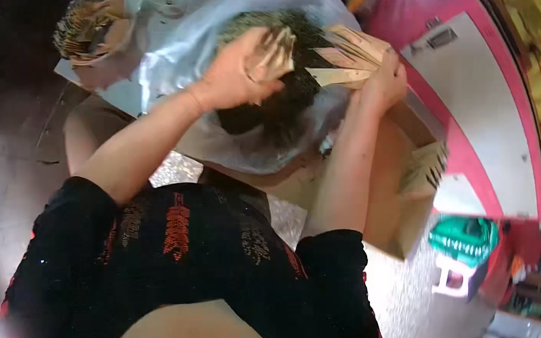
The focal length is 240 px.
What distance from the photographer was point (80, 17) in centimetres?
25.0

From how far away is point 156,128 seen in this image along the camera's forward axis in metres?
0.25

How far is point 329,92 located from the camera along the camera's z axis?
0.42 m

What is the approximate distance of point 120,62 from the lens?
0.36 m

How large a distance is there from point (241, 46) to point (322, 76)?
0.12 m

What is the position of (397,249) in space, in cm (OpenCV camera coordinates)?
(34.6, 21.6, 54.3)

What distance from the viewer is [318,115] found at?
42.1 centimetres

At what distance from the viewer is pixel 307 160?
47.0 cm

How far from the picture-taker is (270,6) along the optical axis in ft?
1.23

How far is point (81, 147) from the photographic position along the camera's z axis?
30.9 centimetres

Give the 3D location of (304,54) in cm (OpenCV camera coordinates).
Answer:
(7.0, -22.1, 42.1)

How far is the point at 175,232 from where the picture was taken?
21.4 cm

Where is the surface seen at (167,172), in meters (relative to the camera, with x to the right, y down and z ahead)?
(-0.416, 0.017, 0.896)
